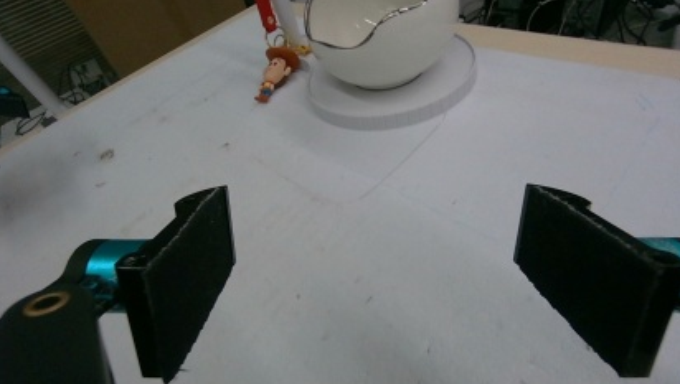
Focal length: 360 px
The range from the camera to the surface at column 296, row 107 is 0.366 m.
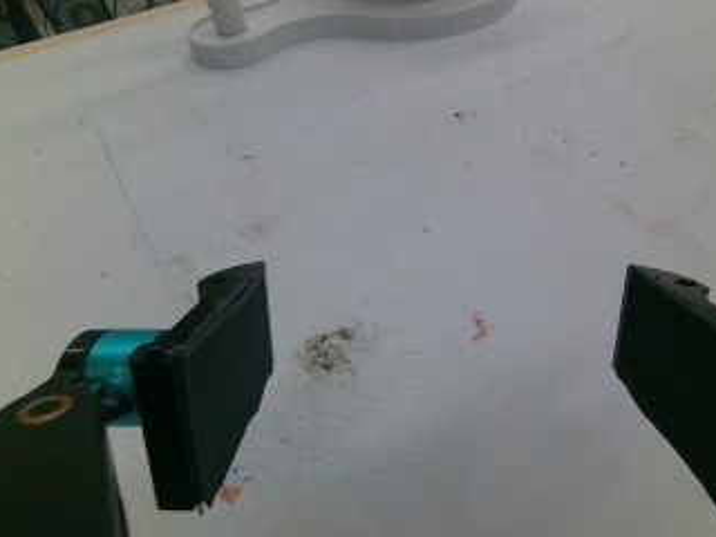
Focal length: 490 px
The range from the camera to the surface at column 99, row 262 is 0.216 m.
